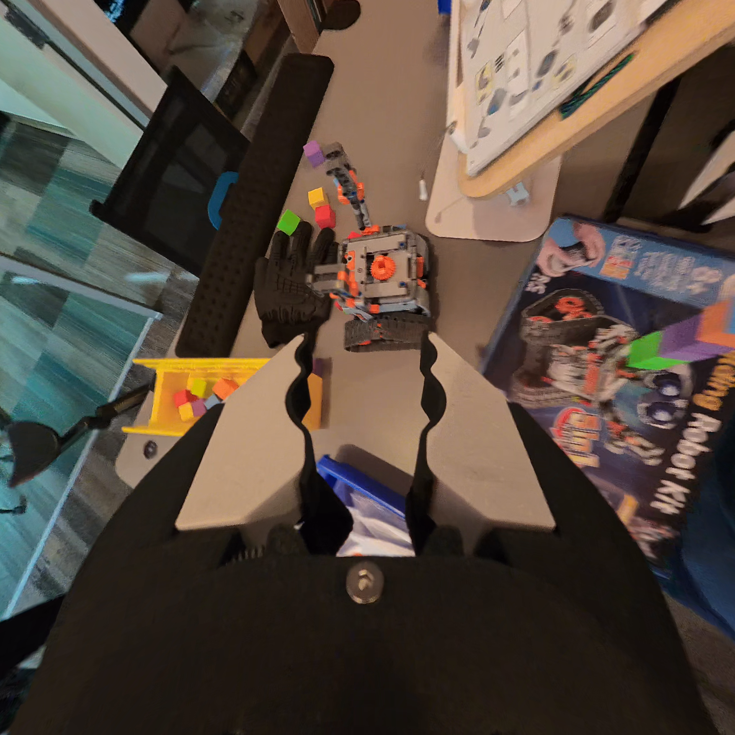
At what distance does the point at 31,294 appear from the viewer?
2498 mm

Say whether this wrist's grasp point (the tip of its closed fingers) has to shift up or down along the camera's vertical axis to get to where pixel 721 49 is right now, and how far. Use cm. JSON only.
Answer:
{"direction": "up", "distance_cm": 39.3}

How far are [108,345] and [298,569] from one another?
2771 millimetres

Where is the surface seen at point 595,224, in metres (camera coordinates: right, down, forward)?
(0.262, -0.163, 0.353)

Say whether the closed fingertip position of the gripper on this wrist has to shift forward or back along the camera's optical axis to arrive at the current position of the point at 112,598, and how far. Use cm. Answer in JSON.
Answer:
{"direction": "back", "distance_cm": 10.1}

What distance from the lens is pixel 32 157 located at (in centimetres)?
280.4

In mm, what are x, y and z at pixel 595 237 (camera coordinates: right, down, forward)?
(259, -148, 351)

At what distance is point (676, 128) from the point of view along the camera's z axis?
397 mm

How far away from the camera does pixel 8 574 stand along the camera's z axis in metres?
2.08

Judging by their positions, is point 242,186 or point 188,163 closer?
point 242,186

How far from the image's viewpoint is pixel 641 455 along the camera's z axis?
0.31 meters

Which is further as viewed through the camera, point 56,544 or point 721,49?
point 56,544

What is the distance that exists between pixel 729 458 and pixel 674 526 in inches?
4.31

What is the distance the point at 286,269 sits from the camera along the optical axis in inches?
19.69

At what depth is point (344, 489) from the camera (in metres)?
0.39

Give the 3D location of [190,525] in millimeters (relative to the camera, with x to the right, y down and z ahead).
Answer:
(-35, 31, 61)

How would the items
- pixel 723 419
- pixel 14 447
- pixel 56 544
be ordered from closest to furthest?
pixel 723 419, pixel 14 447, pixel 56 544

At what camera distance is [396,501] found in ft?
1.19

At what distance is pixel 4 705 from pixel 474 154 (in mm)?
1787

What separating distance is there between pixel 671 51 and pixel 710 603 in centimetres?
48.8

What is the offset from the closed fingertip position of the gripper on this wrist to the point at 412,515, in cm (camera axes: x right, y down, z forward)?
(4.7, 17.2, 17.4)

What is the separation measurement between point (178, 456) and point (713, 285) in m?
0.48

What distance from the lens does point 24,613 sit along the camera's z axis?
3.123 ft

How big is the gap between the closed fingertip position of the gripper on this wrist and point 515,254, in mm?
374

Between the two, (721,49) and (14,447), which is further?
(14,447)

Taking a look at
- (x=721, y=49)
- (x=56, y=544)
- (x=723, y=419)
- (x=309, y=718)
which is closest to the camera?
(x=309, y=718)

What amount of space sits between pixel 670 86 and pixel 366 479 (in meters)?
0.67
